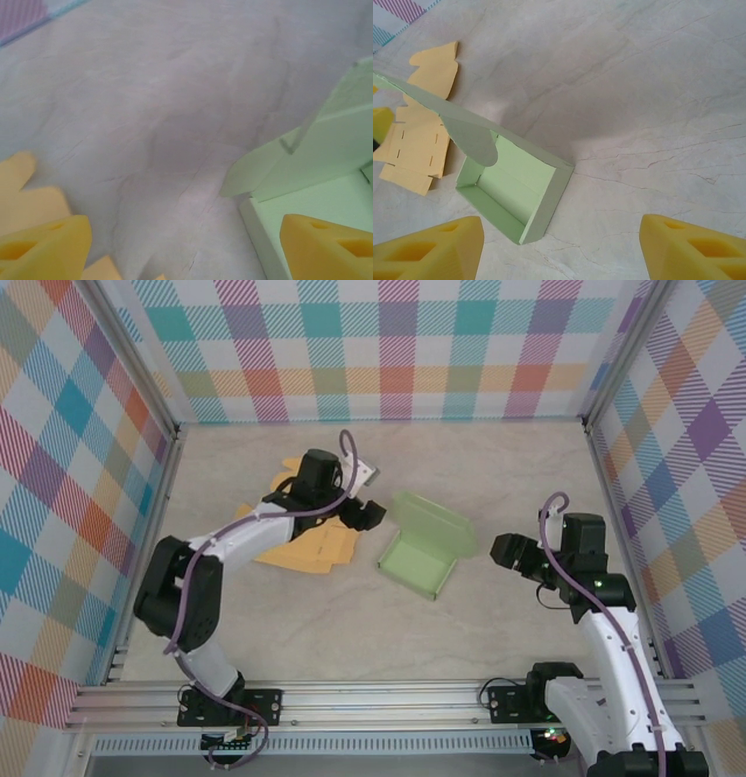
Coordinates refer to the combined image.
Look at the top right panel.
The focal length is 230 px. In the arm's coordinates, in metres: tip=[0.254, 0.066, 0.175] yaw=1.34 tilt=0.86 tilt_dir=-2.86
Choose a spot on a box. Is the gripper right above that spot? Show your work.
Box: pixel (519, 181)
Spot straight below the gripper: (641, 210)
Error right in the image ~ -0.162 m
Error up in the image ~ 0.040 m
Image right, in the arm's axes = (cos(yaw), sin(yaw)) = (cos(1.34), sin(1.34)) = (0.229, 0.973)
Image up, in the arm's axes = (-sin(yaw), cos(yaw)) = (-0.973, 0.229)
Move = error right * image right + error up * image up = -0.162 * (0.229, 0.973) + 0.040 * (-0.973, 0.229) = (-0.076, -0.148) m
New position = tip + move = (0.254, 0.066) + (-0.076, -0.148) = (0.178, -0.082) m
Length of the move = sqrt((-0.076)**2 + (-0.148)**2) = 0.166 m
Lined up (within 0.02 m)? 0.166 >= 0.02, so no
